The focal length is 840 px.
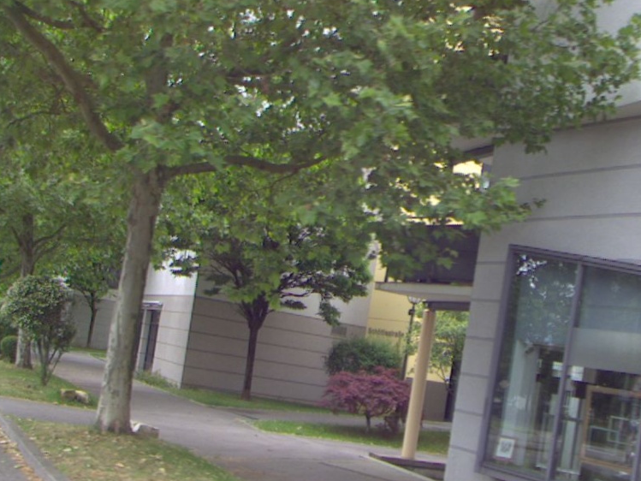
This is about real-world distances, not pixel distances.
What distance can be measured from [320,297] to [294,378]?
115 inches

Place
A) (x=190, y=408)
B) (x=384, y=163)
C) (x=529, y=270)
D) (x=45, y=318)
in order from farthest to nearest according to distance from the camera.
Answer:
(x=190, y=408), (x=45, y=318), (x=529, y=270), (x=384, y=163)

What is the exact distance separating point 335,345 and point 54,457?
18.7m

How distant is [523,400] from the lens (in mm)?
12501

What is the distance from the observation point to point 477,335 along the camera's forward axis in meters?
13.3

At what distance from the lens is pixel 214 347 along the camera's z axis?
28541 millimetres

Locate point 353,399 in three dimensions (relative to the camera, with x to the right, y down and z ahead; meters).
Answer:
(0.83, 3.73, 20.35)

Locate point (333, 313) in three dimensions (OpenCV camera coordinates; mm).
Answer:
(401, 2111, 24919)

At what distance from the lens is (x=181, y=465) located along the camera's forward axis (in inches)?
375

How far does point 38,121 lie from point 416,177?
675cm

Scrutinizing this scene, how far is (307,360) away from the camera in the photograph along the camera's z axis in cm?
2990

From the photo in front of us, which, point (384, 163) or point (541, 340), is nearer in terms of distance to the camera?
point (384, 163)

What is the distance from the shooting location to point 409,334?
22791 millimetres

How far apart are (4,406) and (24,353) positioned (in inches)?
330

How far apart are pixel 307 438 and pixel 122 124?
1192 centimetres

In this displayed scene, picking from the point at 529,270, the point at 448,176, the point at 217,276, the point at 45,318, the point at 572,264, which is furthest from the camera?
the point at 217,276

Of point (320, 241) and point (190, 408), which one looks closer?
point (320, 241)

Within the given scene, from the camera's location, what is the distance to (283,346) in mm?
29575

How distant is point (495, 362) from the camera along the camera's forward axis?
1237 centimetres

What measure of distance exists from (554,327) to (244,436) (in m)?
7.14

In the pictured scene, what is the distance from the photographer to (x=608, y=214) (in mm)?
11710

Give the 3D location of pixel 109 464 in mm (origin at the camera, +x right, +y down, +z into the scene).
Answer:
(-2204, 2250, 8651)

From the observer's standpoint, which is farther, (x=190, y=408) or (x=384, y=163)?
(x=190, y=408)
